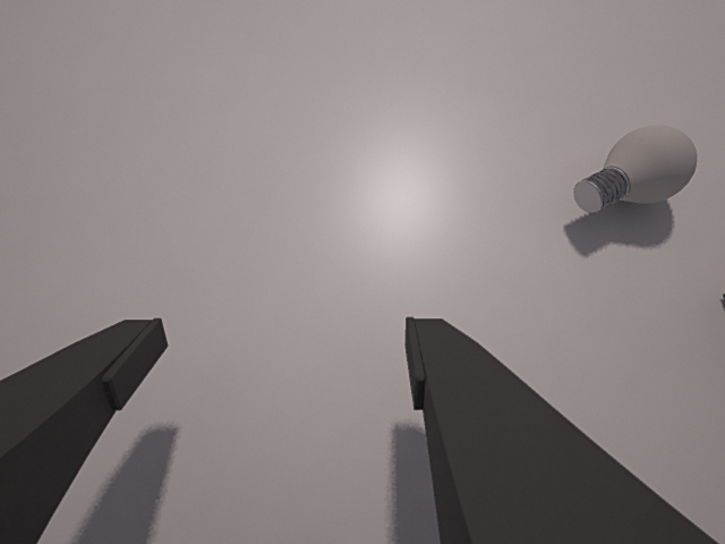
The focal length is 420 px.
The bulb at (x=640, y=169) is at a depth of 133 millimeters.
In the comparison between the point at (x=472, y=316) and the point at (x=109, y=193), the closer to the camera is the point at (x=472, y=316).
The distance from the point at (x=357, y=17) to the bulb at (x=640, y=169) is 143 millimeters.
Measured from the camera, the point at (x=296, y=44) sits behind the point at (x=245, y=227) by 41 millimeters.
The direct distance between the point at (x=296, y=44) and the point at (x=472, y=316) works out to 148 millimeters.
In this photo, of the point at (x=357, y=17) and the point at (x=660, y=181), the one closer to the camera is the point at (x=660, y=181).
